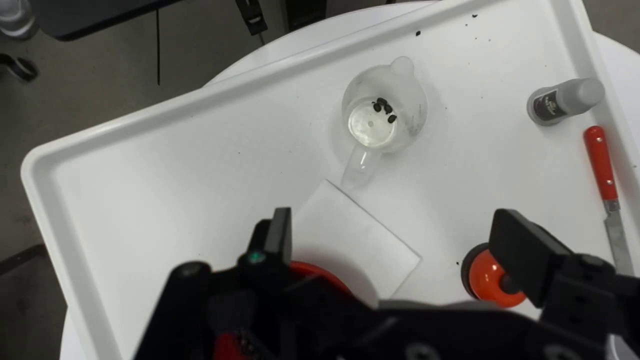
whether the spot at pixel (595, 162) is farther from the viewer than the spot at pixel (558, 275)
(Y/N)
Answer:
Y.
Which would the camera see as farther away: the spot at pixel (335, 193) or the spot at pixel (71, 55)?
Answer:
spot at pixel (71, 55)
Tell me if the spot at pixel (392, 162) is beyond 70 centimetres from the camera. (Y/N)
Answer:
N.
